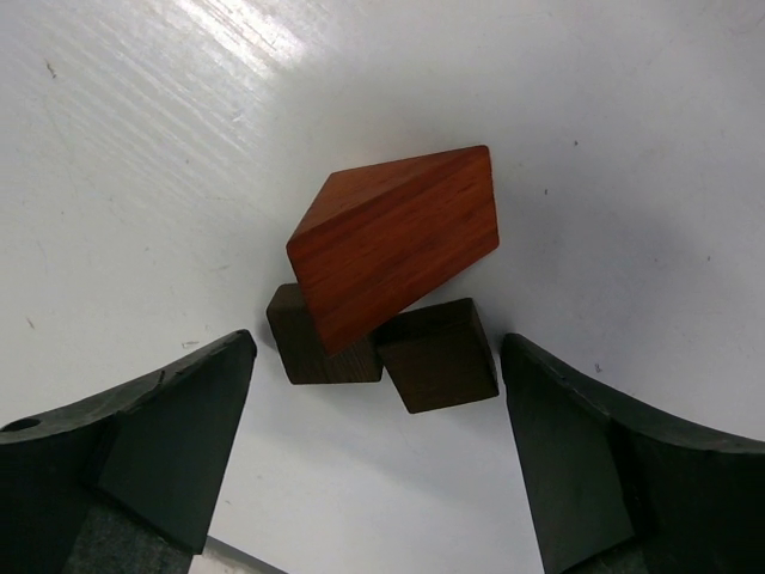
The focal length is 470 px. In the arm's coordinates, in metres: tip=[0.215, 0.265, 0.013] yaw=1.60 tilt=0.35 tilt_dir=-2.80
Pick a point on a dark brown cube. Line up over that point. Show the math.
Dark brown cube: pixel (434, 349)
Where the gripper would land: (375, 342)
Offset right in the image ≈ 0.018 m
Offset up in the image ≈ 0.004 m
Image right, in the arm's axes = (cos(yaw), sin(yaw)) = (cos(1.60), sin(1.60)) = (-0.029, 1.000)
Image up, in the arm's axes = (-sin(yaw), cos(yaw)) = (-1.000, -0.029)
Move = offset right · image right + offset up · image up = 0.018 · (-0.029, 1.000) + 0.004 · (-1.000, -0.029) = (-0.005, 0.018) m
Goal = tip + move = (0.215, 0.265) + (-0.005, 0.018) = (0.210, 0.283) m
Length of the move = √((-0.005)² + 0.018²) = 0.019 m
Lined up already (within 0.02 m)? 0.019 < 0.02, so yes
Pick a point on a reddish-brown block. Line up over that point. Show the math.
Reddish-brown block: pixel (389, 230)
Where the gripper would land: (375, 342)
Offset right in the image ≈ 0.007 m
Offset up in the image ≈ 0.049 m
Image right, in the arm's axes = (cos(yaw), sin(yaw)) = (cos(1.60), sin(1.60)) = (-0.029, 1.000)
Image up, in the arm's axes = (-sin(yaw), cos(yaw)) = (-1.000, -0.029)
Move = offset right · image right + offset up · image up = 0.007 · (-0.029, 1.000) + 0.049 · (-1.000, -0.029) = (-0.049, 0.006) m
Goal = tip + move = (0.215, 0.265) + (-0.049, 0.006) = (0.166, 0.271) m
Length of the move = √((-0.049)² + 0.006²) = 0.049 m
Lined up already (within 0.02 m)? 0.049 ≥ 0.02, so no
